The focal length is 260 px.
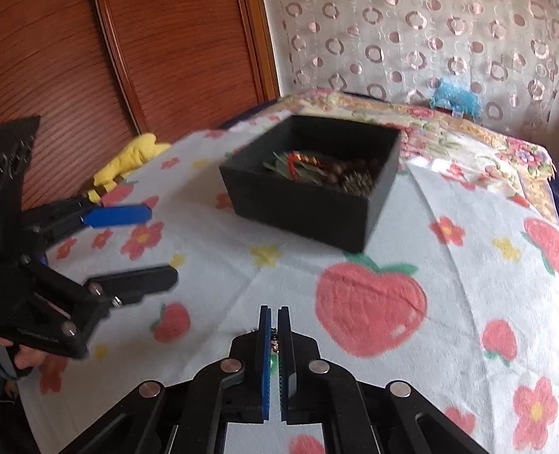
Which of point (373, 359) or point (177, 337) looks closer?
point (373, 359)

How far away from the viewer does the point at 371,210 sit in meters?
0.165

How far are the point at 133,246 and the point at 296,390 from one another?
0.241m

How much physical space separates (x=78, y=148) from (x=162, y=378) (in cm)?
85.8

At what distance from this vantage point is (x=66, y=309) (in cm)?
9.0

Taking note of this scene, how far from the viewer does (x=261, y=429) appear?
112 millimetres

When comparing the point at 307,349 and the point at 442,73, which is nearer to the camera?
the point at 307,349

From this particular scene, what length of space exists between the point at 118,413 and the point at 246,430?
0.310ft

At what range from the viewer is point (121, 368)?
14.6 centimetres

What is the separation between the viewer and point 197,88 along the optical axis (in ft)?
3.104

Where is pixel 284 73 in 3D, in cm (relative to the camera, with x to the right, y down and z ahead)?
(4.7, -138.7, 204.5)

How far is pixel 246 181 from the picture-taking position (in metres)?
0.206

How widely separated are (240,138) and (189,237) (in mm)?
219

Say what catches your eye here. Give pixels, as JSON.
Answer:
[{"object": "wooden wall panel", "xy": [65, 72]}, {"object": "green glint", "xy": [274, 363]}]

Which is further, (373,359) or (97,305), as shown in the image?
(373,359)

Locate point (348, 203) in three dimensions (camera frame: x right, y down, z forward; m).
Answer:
(0.044, -0.015, 0.164)

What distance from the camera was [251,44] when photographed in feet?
3.511

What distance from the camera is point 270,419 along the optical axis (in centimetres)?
11.6
